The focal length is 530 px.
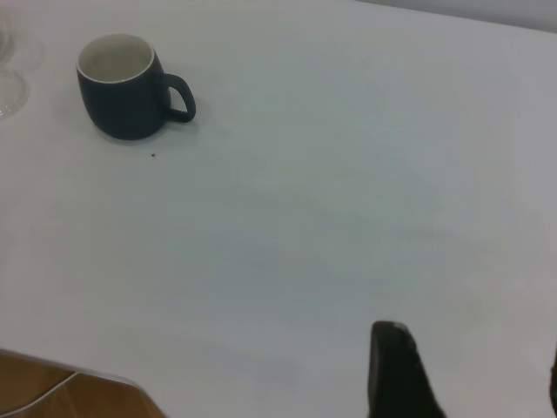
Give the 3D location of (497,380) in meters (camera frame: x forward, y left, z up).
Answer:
(0.449, -0.188, -0.141)

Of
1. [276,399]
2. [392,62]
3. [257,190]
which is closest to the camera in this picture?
[276,399]

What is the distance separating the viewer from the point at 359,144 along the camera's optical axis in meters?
0.58

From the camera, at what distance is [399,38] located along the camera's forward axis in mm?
672

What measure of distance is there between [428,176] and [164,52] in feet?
1.17

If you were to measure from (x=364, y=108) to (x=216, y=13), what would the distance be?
0.808 ft

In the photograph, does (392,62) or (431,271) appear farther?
(392,62)

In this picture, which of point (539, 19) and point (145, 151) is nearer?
point (145, 151)

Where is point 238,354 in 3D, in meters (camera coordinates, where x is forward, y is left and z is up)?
(0.465, 0.031, -0.124)

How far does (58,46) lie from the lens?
2.215 ft

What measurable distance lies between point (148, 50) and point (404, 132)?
0.29m

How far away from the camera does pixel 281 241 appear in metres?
0.52

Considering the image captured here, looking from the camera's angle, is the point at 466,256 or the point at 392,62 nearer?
the point at 466,256

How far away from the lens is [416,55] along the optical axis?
657mm

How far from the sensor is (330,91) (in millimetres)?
628

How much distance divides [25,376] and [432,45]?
0.58 metres

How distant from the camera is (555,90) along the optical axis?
24.51 inches

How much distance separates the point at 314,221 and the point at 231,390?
182mm

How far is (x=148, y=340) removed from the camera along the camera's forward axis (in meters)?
0.47

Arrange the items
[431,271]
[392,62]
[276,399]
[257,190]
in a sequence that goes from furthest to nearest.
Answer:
1. [392,62]
2. [257,190]
3. [431,271]
4. [276,399]

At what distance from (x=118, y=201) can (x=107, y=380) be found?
0.602ft

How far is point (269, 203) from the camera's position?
0.55 meters

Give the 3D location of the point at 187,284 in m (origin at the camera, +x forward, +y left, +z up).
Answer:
(0.502, 0.082, -0.067)
